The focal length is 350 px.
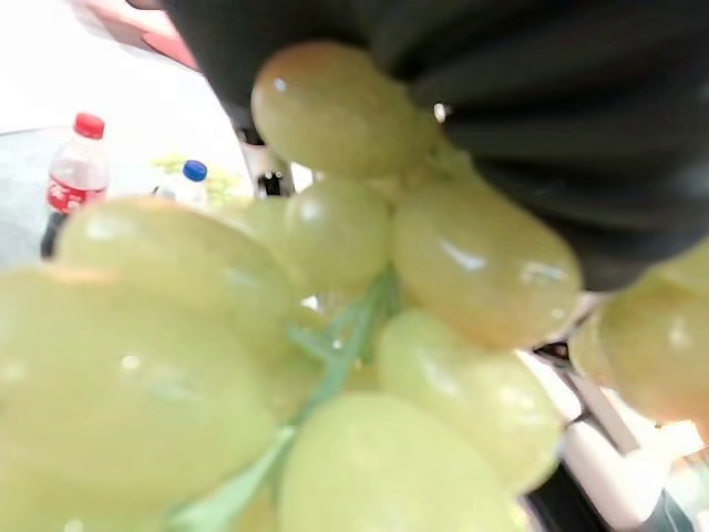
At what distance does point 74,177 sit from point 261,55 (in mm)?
501

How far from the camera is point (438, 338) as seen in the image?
68 mm

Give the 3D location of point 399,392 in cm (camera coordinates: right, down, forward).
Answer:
(0.7, 2.2, 7.1)

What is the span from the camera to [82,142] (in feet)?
1.34

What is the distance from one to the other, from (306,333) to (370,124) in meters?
0.04

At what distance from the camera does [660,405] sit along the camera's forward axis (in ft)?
0.26

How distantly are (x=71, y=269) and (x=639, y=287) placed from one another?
107 mm

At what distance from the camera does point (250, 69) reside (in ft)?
0.22

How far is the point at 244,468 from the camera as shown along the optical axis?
62 mm

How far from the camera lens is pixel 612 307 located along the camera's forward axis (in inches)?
3.12

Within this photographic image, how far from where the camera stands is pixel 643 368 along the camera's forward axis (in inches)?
3.07

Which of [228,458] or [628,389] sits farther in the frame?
[628,389]

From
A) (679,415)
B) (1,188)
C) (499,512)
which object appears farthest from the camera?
(1,188)

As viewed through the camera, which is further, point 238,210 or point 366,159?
point 238,210

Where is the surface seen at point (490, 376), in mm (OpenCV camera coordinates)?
(24, 17, 65)

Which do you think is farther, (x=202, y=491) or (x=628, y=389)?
(x=628, y=389)

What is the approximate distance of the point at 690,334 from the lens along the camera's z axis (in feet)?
0.23

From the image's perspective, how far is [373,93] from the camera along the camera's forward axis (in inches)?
2.38

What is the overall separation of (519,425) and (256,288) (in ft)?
0.18

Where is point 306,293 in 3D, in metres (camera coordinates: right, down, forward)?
(-0.013, 0.002, 0.077)

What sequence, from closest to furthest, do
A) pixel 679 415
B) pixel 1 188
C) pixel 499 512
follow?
1. pixel 499 512
2. pixel 679 415
3. pixel 1 188

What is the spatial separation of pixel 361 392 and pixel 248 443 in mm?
24

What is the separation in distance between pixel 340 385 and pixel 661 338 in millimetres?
69
